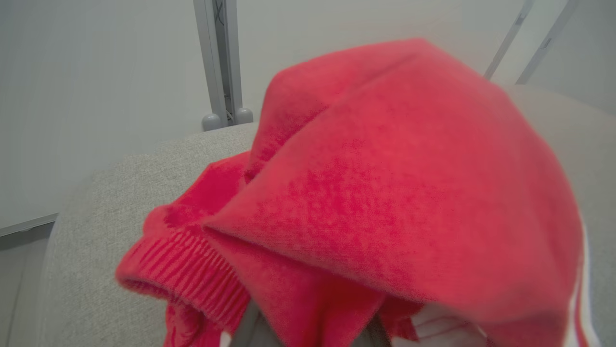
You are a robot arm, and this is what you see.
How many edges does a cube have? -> A cube has 12 edges.
Along the viewing direction, how far away is the grey seat at [96, 203]? -> 7.1 in
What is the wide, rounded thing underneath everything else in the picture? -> A grey upholstered seat
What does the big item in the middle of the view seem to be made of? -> It seems to be made of a soft, velvety red fabric.
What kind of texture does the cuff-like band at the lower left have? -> It has a ribbed texture with raised parallel ridges.
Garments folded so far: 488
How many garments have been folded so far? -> So far, 488 garments have been folded.
